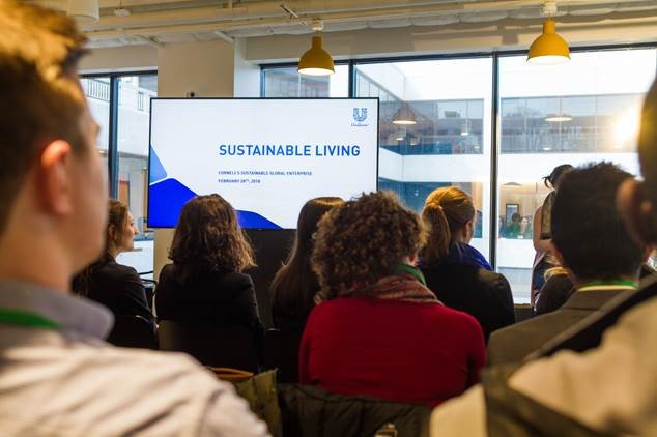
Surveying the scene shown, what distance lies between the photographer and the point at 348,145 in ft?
17.8

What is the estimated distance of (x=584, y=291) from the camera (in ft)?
5.09

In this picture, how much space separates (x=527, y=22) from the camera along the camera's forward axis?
19.3 ft

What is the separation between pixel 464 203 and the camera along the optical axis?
10.2 ft

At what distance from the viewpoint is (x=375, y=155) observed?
5379 mm

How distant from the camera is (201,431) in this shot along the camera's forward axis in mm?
527

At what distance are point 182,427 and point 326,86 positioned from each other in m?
6.54

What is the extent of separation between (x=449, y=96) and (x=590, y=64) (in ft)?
4.47

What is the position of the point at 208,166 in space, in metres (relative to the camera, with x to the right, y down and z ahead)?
(-1.08, -0.47, 5.73)

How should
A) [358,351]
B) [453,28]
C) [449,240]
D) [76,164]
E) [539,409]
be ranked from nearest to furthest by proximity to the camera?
[539,409] → [76,164] → [358,351] → [449,240] → [453,28]

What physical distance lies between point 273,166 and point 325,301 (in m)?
3.63

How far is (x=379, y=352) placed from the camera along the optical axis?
1885 mm

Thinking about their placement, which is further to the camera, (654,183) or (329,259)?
(329,259)

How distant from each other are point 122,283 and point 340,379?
1458mm

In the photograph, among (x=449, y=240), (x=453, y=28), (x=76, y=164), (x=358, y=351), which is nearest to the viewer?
(x=76, y=164)

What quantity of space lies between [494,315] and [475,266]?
0.23 m

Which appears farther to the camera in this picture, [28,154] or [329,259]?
[329,259]

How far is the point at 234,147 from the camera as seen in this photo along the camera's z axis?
5707mm

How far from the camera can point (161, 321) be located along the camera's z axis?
9.28ft

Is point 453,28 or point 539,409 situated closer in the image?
point 539,409

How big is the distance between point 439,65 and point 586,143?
1647 mm

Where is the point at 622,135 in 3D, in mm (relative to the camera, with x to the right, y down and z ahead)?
(2811, -798, 6082)

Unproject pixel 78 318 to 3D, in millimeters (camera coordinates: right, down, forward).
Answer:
(-226, 90, 574)
